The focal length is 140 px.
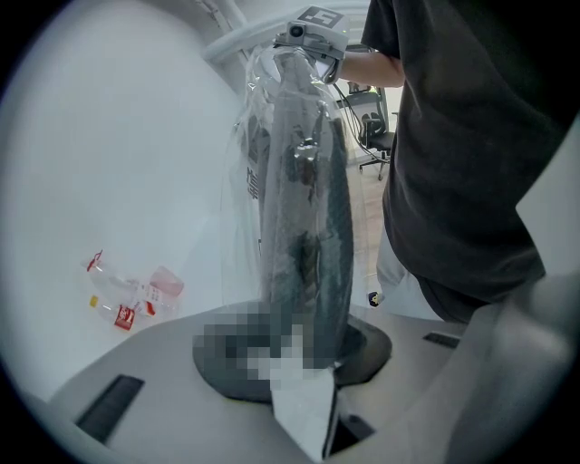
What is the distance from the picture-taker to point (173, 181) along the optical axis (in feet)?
1.530

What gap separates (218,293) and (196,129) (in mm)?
918

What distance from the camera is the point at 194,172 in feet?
1.940

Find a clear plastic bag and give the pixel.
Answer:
(246, 171)

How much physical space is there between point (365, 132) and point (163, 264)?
7.503 ft

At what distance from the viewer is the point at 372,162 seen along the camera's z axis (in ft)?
5.949

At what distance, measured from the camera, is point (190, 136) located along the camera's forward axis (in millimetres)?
570

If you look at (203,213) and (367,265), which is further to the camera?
(367,265)

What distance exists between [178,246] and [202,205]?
0.259m

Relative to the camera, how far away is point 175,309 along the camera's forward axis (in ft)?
1.073

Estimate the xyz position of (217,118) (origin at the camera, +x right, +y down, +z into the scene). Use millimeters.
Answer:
(-583, -915, 828)

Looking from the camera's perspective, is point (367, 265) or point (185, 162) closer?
point (185, 162)

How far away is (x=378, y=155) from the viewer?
172.8cm

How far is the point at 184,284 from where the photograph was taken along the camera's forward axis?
0.399 metres

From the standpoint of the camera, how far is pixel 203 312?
0.947 ft

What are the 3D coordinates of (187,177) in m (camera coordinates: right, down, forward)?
(-0.496, -0.267, 0.543)

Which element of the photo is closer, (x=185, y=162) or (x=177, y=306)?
(x=177, y=306)

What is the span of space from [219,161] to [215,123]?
35.8cm
